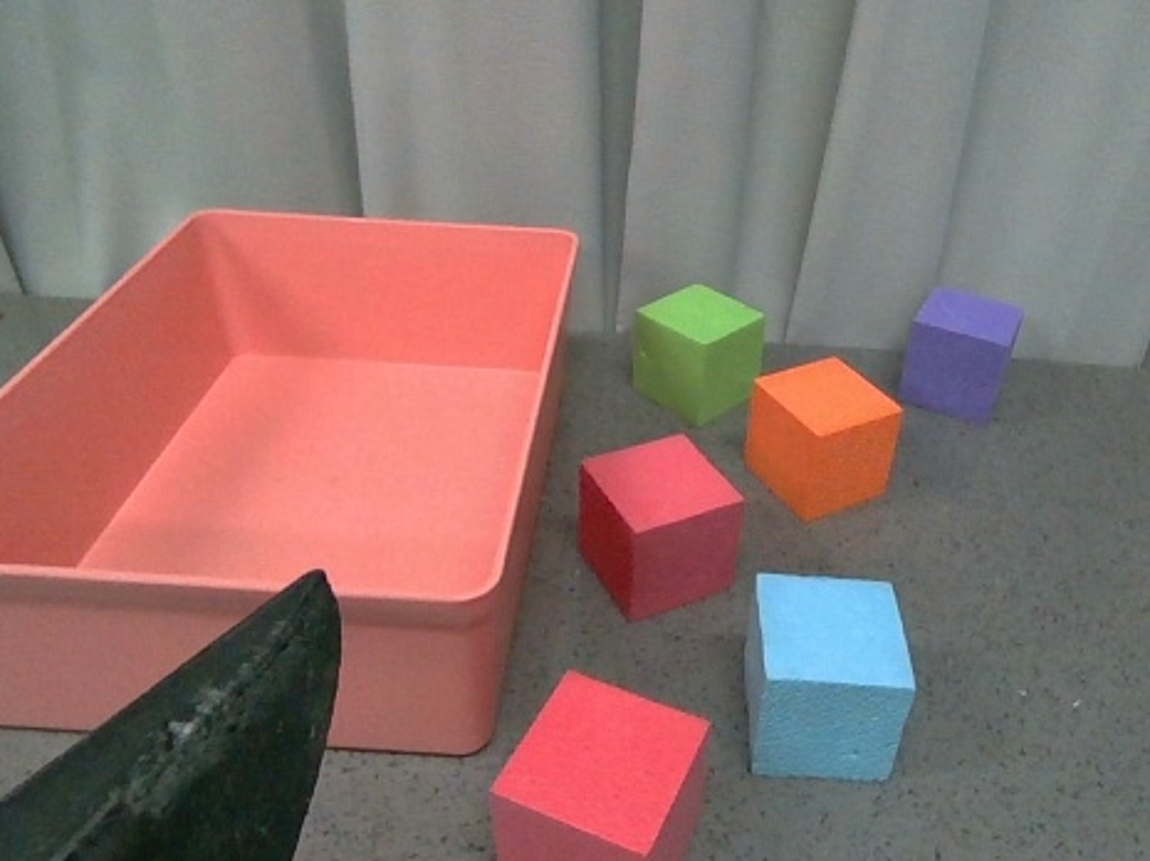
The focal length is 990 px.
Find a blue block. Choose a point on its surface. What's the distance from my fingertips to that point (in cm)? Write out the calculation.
Where the fingertips would meet: at (740, 638), depth ≈ 10.2 cm
Blue block: at (829, 674), depth ≈ 38.4 cm
Forward = object depth − fingertip depth = 38.4 − 10.2 = 28.2 cm
Right of the fingertips ≈ 5.9 cm
Down from the fingertips ≈ 7.4 cm
Distance = √(forward² + right² + down²) = √(28.2² + 5.9² + 7.4²) = 29.7 cm
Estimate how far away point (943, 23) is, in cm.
59.9
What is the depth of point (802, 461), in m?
0.544
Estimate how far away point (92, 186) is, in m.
0.710
